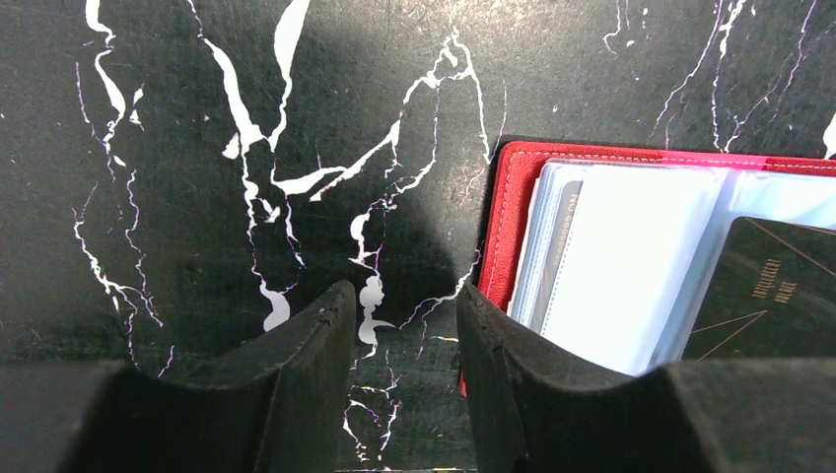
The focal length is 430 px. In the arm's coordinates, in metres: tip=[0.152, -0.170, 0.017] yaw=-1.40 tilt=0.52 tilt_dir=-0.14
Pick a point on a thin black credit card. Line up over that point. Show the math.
Thin black credit card: pixel (767, 310)
Spot straight below the gripper: (401, 286)
Offset right in the image ≈ 0.115 m
Offset up in the image ≈ 0.001 m
Image right, in the arm's axes = (cos(yaw), sin(yaw)) = (cos(-1.40), sin(-1.40)) = (0.170, -0.985)
Image up, in the arm's axes = (-sin(yaw), cos(yaw)) = (0.985, 0.170)
Move = offset right * image right + offset up * image up = 0.115 * (0.170, -0.985) + 0.001 * (0.985, 0.170) = (0.021, -0.113) m
New position = tip + move = (0.152, -0.170) + (0.021, -0.113) = (0.173, -0.283) m
Length of the move = sqrt(0.021^2 + (-0.113)^2) = 0.115 m
Already lined up (within 0.02 m)? 0.115 >= 0.02, so no
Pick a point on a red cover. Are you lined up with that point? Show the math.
Red cover: pixel (523, 155)
Spot straight below the gripper: (401, 286)
Offset right in the image ≈ 0.039 m
Offset up in the image ≈ 0.047 m
Image right, in the arm's axes = (cos(yaw), sin(yaw)) = (cos(-1.40), sin(-1.40)) = (0.170, -0.985)
Image up, in the arm's axes = (-sin(yaw), cos(yaw)) = (0.985, 0.170)
Move = offset right * image right + offset up * image up = 0.039 * (0.170, -0.985) + 0.047 * (0.985, 0.170) = (0.053, -0.030) m
New position = tip + move = (0.152, -0.170) + (0.053, -0.030) = (0.205, -0.200) m
Length of the move = sqrt(0.053^2 + (-0.030)^2) = 0.061 m
Lined up (within 0.02 m)? 0.061 >= 0.02, so no
